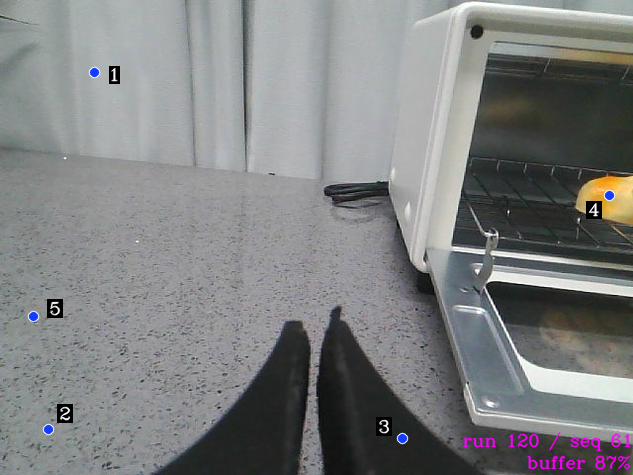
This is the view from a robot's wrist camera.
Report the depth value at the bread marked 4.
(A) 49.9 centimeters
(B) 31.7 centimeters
B
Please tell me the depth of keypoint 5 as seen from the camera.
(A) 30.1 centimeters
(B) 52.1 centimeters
A
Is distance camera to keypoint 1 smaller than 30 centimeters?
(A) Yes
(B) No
B
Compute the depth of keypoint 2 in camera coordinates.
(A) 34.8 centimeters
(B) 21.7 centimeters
B
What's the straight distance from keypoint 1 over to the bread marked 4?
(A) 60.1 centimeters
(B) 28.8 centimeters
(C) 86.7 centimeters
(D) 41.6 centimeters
A
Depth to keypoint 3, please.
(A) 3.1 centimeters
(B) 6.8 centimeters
B
